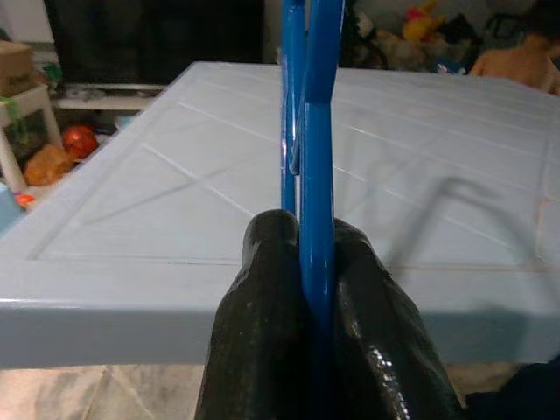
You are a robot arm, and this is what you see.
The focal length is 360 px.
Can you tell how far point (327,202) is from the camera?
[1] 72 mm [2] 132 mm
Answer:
1
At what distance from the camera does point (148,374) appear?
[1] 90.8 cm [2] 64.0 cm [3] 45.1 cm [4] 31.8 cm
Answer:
1
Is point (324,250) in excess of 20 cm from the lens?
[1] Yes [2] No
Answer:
2
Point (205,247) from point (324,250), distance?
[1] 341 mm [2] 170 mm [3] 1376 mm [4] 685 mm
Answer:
2
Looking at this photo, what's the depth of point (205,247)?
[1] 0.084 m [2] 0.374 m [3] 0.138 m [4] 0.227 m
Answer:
4
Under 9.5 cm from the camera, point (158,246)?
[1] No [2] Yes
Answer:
1
